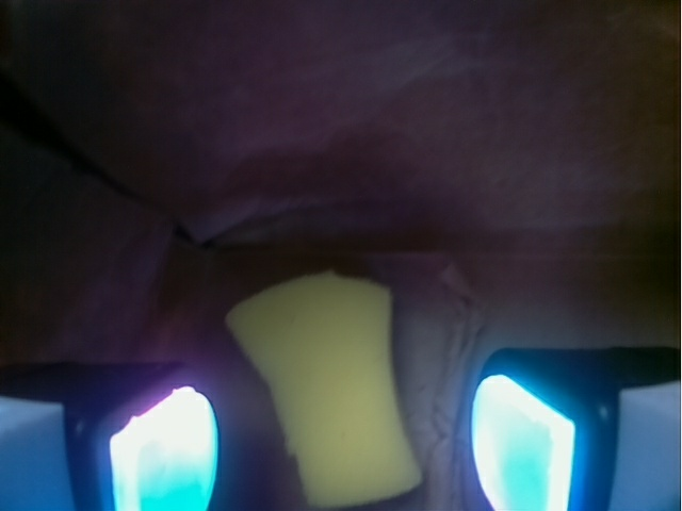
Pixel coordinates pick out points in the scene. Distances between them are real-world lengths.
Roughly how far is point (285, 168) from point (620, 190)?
113 millimetres

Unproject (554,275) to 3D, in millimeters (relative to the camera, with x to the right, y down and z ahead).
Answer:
(82, 6, 122)

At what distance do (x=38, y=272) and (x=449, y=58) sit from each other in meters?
0.129

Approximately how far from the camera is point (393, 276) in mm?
132

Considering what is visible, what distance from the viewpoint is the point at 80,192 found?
102 mm

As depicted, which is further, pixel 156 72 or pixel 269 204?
pixel 269 204

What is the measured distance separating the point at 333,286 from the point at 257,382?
0.051 m

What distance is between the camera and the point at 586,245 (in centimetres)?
12.2

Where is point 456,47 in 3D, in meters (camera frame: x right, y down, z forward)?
(0.033, -0.053, 0.085)

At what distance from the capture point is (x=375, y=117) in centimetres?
10.1

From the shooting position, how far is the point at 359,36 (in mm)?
83

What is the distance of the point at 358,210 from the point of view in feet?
0.447

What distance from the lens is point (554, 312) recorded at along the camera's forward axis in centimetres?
11.7

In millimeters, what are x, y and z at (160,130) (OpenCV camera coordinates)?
(-47, -37, 98)

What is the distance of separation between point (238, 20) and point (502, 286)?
11.6cm

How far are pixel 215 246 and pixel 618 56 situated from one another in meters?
0.149

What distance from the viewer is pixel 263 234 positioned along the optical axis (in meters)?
0.146

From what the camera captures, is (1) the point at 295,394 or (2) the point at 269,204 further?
(2) the point at 269,204

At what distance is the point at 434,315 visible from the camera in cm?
12.3

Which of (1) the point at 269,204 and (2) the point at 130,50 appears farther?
(1) the point at 269,204

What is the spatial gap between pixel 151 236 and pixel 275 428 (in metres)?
0.082
